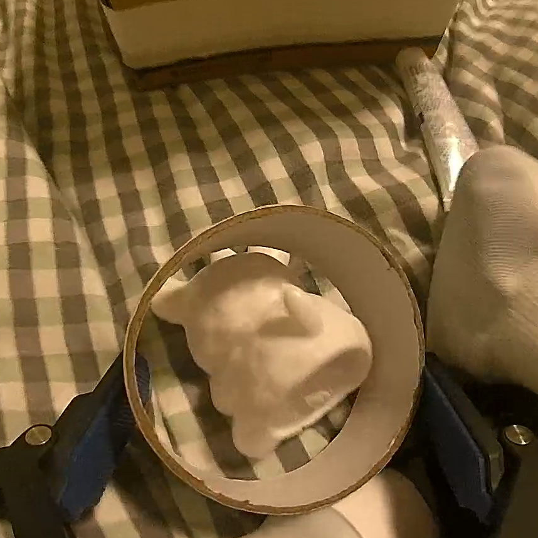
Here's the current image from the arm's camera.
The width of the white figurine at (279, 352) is 0.042 meters.
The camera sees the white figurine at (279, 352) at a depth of 0.100 meters.
